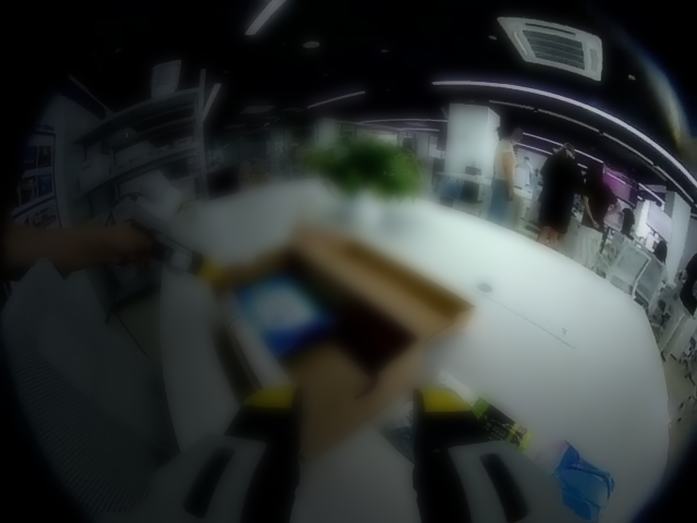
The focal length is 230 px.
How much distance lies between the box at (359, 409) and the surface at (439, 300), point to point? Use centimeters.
23.3
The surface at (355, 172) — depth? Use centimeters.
57.5
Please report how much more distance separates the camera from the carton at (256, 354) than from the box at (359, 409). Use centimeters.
3.4
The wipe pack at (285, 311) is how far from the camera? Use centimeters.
33.4
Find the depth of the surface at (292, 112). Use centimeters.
516.2
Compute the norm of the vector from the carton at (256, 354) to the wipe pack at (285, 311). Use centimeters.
11.7
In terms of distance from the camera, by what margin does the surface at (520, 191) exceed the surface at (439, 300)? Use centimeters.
219.6
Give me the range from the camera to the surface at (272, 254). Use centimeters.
38.3
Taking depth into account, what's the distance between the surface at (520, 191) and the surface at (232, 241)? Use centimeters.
356.7
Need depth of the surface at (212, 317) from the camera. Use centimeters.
35.8
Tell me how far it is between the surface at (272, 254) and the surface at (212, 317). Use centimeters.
16.4
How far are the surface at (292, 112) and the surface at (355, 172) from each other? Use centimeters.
674.7
